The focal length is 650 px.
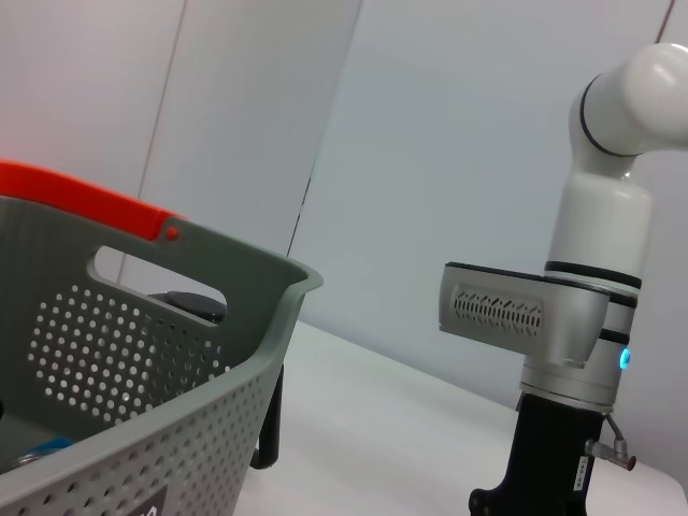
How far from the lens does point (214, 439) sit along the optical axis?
316 millimetres

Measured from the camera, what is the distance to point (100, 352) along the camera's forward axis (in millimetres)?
466

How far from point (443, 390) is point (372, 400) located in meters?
0.145

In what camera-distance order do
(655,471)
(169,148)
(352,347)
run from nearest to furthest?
(169,148) < (655,471) < (352,347)

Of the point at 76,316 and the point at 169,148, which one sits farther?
the point at 169,148

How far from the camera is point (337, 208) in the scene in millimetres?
940

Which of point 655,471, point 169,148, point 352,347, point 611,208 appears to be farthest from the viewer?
point 352,347

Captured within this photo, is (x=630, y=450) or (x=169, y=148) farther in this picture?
(x=630, y=450)

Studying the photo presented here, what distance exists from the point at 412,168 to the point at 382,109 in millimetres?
93

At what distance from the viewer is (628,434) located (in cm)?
83.4

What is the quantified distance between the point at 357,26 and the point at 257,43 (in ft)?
0.774

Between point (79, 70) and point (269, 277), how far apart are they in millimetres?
237

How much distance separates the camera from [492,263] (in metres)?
0.877

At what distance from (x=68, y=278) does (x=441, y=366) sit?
22.47 inches

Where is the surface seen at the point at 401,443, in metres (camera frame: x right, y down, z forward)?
(0.065, 0.180, 0.655)

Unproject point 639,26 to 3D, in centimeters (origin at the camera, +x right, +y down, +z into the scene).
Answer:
(36.7, -28.7, 80.1)

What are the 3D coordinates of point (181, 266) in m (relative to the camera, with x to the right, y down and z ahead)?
(-0.105, 0.002, 0.444)

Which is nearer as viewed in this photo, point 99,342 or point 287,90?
point 99,342

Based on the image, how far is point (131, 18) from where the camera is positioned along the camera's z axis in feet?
1.764

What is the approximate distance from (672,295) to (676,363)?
0.085 m

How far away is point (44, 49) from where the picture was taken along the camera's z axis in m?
0.471

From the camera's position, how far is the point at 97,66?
1.711 feet

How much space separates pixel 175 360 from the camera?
45.1 cm
